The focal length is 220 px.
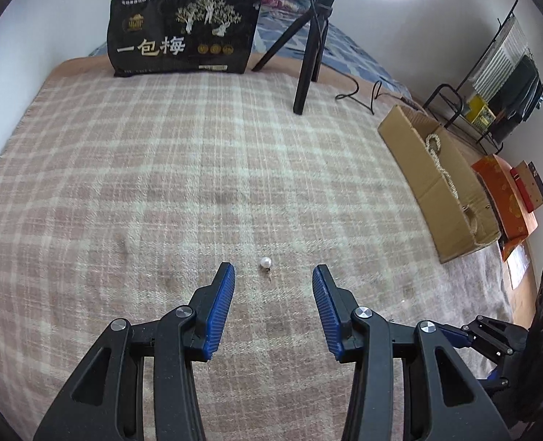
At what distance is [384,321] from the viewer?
2.77 inches

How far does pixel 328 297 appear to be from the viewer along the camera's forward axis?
9.0cm

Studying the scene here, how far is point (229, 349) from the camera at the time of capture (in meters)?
0.143

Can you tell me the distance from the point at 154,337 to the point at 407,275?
245 millimetres

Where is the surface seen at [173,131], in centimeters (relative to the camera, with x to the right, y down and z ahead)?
(-11.0, -9.9, 21.9)

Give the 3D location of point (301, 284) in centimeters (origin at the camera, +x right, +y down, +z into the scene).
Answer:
(2.5, 5.3, 18.1)

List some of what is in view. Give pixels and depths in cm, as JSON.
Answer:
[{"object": "blanket", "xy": [162, 164], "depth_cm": 19.5}]

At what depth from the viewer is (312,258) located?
0.640ft

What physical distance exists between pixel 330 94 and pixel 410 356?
408 mm

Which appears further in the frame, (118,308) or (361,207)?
(361,207)

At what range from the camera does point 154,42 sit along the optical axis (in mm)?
219

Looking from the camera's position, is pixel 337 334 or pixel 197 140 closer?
pixel 337 334

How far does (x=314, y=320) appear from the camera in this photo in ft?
0.553

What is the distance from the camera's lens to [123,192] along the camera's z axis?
0.172 m

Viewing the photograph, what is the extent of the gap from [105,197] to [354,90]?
1.566 feet

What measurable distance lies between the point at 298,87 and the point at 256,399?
14.54 inches

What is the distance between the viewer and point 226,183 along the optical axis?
8.12 inches

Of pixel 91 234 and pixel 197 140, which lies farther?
pixel 197 140
